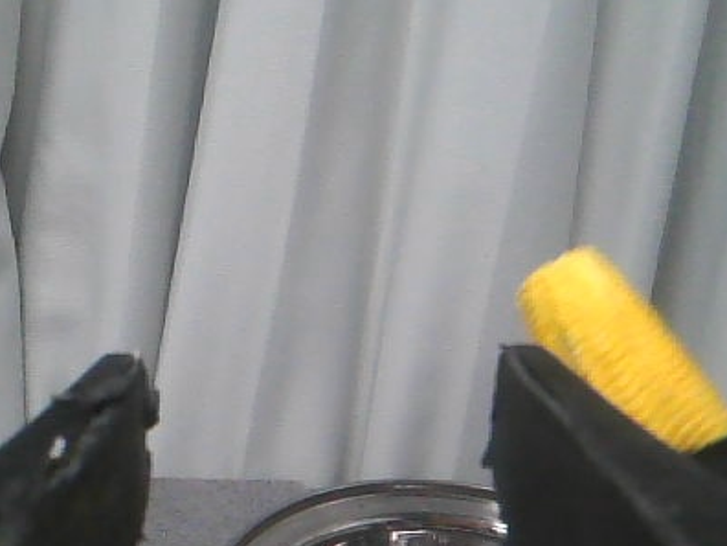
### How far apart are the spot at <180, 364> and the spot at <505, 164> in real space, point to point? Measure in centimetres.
29.0 cm

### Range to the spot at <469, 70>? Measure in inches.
26.5 in

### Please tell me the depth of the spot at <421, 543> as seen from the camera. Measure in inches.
18.3 in

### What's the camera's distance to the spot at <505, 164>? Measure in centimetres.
68.6 cm

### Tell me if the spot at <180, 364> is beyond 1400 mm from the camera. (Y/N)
N

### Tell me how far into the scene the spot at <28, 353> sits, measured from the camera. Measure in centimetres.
68.6 cm

